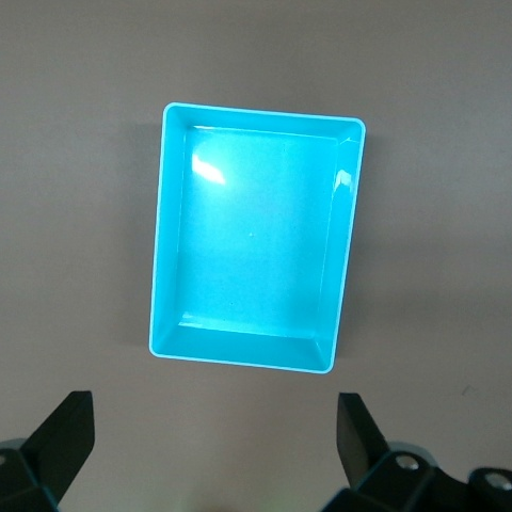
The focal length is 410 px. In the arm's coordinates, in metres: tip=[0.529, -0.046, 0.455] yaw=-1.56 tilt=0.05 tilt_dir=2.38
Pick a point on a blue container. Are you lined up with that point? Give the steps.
Blue container: at (157, 267)
Going straight down, the gripper lands at: (245, 264)
Error right in the picture ≈ -0.110 m
Error up in the picture ≈ 0.010 m
Picture right, in the arm's axes = (cos(yaw), sin(yaw)) = (cos(-1.56), sin(-1.56)) = (0.011, -1.000)
Picture up, in the arm's axes = (-sin(yaw), cos(yaw)) = (1.000, 0.011)
Move = error right × picture right + error up × picture up = -0.110 × (0.011, -1.000) + 0.010 × (1.000, 0.011) = (0.009, 0.110) m
Goal = tip + move = (0.529, -0.046) + (0.009, 0.110) = (0.538, 0.064) m
Length of the move = √(0.009² + 0.110²) = 0.110 m
Lined up (within 0.02 m)? 0.110 ≥ 0.02, so no
